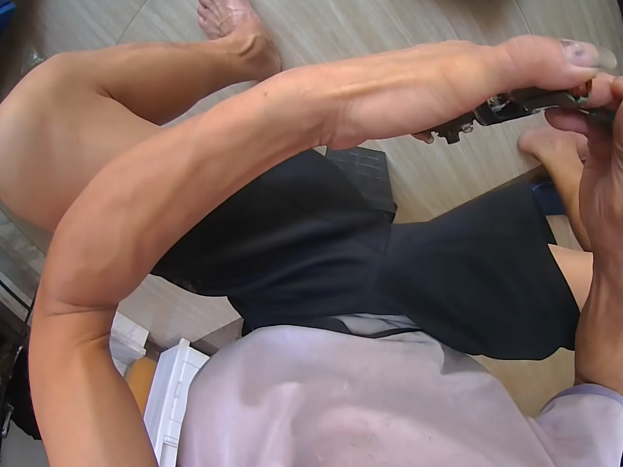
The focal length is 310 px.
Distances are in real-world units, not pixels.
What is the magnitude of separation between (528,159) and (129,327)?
4.876ft

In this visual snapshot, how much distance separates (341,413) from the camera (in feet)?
0.67

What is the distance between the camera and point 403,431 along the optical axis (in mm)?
193

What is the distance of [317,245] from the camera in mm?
344

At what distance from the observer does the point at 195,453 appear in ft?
0.46

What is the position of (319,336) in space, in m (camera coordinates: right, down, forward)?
(0.007, 0.103, 0.303)

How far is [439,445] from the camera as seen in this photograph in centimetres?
17.9

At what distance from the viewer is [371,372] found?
291 millimetres

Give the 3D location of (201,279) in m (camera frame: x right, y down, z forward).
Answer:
(-0.118, 0.047, 0.316)

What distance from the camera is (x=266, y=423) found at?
158 mm

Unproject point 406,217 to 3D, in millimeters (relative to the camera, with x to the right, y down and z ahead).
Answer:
(213, -39, 679)

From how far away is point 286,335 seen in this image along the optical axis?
0.29m

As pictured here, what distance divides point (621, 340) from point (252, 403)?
315mm

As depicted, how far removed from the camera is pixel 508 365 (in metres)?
1.23
